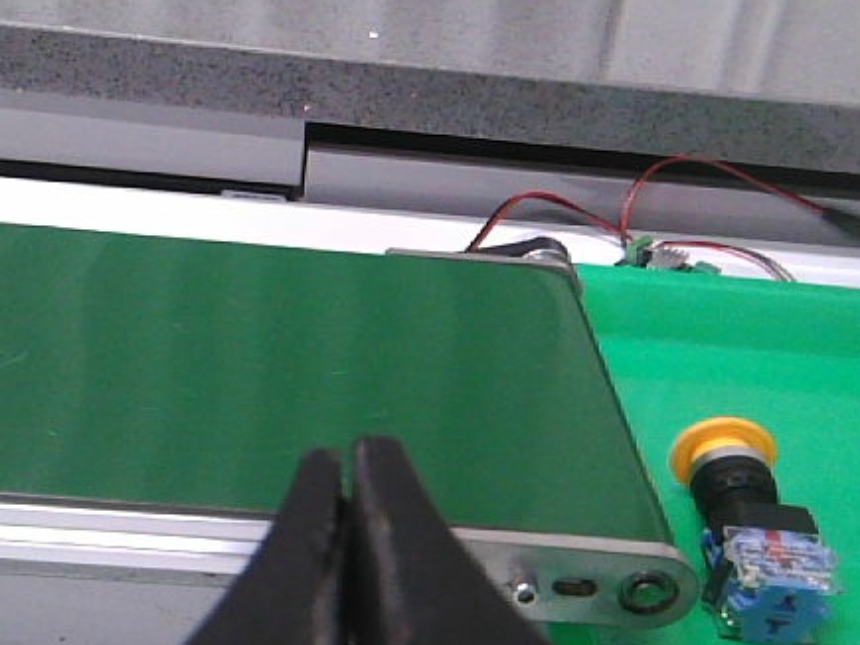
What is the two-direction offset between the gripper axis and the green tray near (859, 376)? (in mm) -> right by 234mm; down by 138mm
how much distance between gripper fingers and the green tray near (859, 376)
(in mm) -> roughly 402mm
